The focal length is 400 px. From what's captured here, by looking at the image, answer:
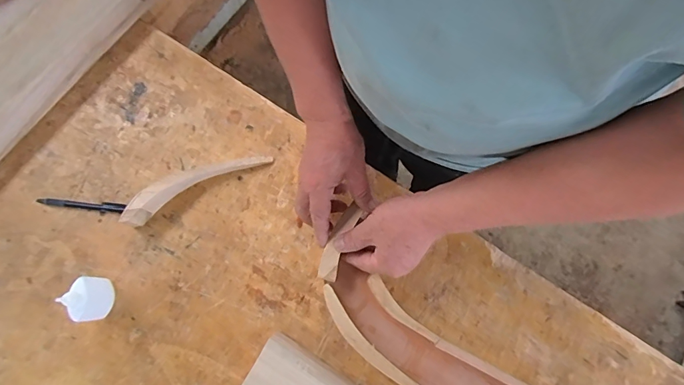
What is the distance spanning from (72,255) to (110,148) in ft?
0.51

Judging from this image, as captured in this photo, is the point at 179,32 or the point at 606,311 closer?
the point at 606,311

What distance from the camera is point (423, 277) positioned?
538 millimetres

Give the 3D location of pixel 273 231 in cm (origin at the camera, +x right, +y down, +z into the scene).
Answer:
(-9.3, 5.3, 54.6)

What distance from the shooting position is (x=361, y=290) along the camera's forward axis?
51.4 centimetres

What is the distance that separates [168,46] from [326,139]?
13.68 inches

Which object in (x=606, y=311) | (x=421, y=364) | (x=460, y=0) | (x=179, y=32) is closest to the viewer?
(x=460, y=0)

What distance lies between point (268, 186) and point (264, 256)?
0.10 meters

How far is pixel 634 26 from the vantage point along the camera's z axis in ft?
0.58

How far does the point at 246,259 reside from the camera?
21.06 inches

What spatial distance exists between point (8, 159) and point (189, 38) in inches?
42.63

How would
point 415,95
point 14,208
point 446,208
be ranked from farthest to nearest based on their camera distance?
point 14,208 > point 446,208 > point 415,95

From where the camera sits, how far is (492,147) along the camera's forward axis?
0.34 metres

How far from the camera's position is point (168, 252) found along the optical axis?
1.758ft

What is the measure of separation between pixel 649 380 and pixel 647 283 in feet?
3.23

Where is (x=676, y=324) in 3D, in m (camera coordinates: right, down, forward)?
(1.052, 0.413, 1.253)

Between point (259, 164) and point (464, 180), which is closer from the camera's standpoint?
point (464, 180)

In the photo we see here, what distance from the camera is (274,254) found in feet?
1.76

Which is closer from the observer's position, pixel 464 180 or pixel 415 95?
pixel 415 95

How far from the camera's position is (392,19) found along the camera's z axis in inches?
10.24

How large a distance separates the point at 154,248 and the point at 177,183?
9.4 centimetres

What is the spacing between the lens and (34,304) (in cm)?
51.4

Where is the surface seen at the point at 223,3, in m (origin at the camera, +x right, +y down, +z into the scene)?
(-0.446, -0.713, 1.505)
